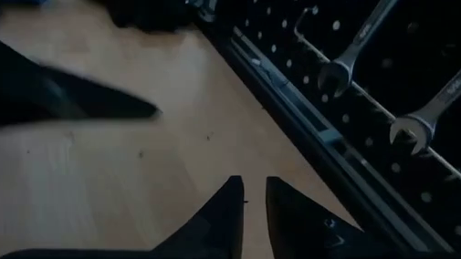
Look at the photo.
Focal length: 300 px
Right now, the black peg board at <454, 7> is 210 mm from the gripper tips.
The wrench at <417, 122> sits 165 mm from the gripper's fingertips.
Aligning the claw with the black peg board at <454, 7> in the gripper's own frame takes 151 mm to the right and 68 mm up.
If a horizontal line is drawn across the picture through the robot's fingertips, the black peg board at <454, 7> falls above it.
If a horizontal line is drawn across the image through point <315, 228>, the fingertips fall above it.
